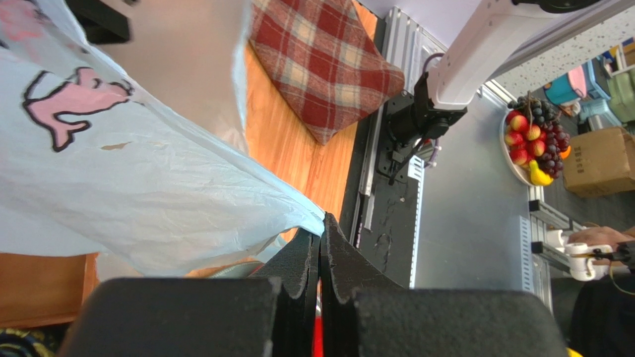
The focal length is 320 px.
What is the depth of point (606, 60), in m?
3.269
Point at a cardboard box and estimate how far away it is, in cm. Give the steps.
Location: (600, 160)
Edges: (598, 130), (598, 196)
Size in pixels = 196 - 130 = 66 px
Physical size ~ 56.7 cm
Depth = focal length * physical size / size in pixels = 320 * 56.7 / 66 = 274.9 cm
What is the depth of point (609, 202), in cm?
319.0
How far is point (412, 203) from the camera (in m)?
0.585
